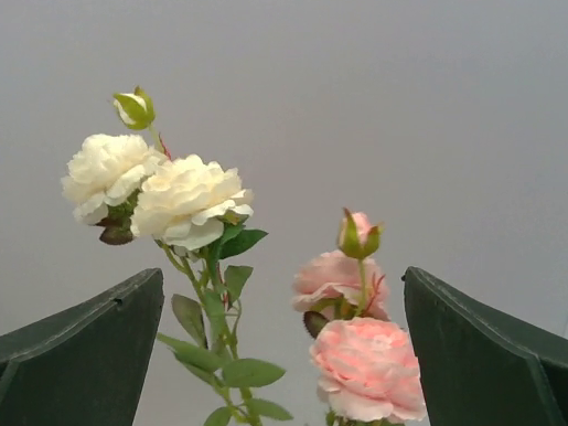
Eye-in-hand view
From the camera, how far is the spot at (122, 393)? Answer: Looks like 4.4 inches.
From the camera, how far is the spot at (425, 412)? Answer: Looks like 9.8 inches.
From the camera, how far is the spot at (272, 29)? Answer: Looks like 18.0 inches.
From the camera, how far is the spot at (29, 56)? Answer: Looks like 18.4 inches.
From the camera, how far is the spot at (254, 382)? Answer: Looks like 10.9 inches.
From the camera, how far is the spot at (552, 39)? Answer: Looks like 17.9 inches.
